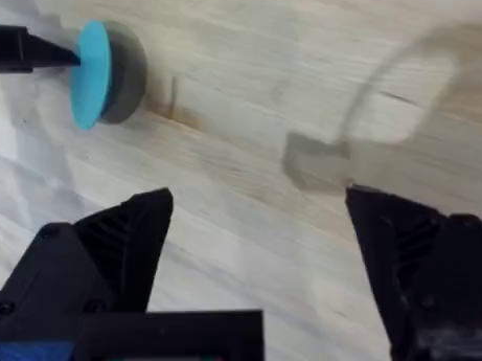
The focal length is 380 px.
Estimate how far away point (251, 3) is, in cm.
35.2
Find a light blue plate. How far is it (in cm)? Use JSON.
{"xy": [90, 74], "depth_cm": 40.8}
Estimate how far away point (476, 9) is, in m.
0.285
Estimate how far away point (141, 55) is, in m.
0.408
